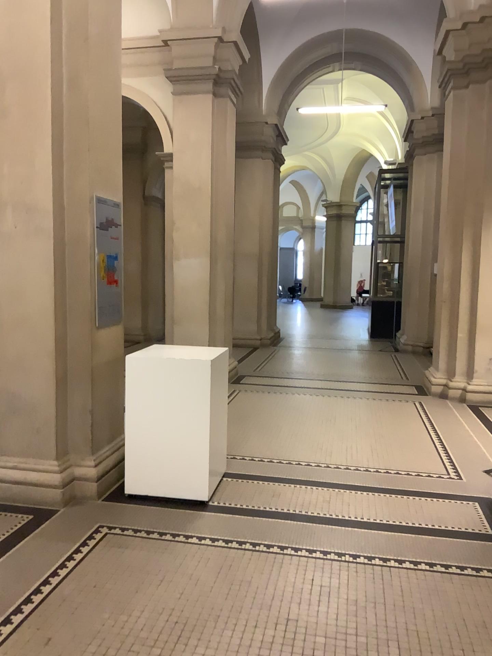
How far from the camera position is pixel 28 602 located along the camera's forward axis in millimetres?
2564

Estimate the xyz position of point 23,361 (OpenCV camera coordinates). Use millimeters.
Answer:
(-1515, 277, 3740)

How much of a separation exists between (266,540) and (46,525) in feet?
4.37

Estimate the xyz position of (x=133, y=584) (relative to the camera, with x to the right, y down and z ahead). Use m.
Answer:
(-0.56, 1.31, 2.73)

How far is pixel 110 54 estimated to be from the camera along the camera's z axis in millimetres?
3711

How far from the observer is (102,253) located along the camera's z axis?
12.8 ft

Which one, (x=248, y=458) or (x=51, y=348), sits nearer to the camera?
(x=51, y=348)

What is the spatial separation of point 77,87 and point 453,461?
4021 mm

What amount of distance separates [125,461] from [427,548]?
2.02 meters

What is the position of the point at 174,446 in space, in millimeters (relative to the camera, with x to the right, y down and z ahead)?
(-481, 849, 3721)

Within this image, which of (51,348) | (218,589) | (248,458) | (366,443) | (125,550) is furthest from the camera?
(366,443)

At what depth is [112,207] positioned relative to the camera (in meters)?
3.90

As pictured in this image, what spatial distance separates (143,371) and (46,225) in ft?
3.81

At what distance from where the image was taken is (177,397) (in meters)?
3.70

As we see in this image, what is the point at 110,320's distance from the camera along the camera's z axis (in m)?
4.00

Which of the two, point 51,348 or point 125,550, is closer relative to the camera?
point 125,550

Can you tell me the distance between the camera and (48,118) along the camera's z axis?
354cm

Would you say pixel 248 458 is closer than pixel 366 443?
Yes

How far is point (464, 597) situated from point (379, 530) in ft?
2.37

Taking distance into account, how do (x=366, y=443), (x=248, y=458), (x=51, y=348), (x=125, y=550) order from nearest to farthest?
(x=125, y=550) → (x=51, y=348) → (x=248, y=458) → (x=366, y=443)

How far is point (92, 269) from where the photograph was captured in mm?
3855

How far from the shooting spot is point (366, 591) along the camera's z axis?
8.89 feet

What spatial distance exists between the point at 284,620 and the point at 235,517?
1062 millimetres
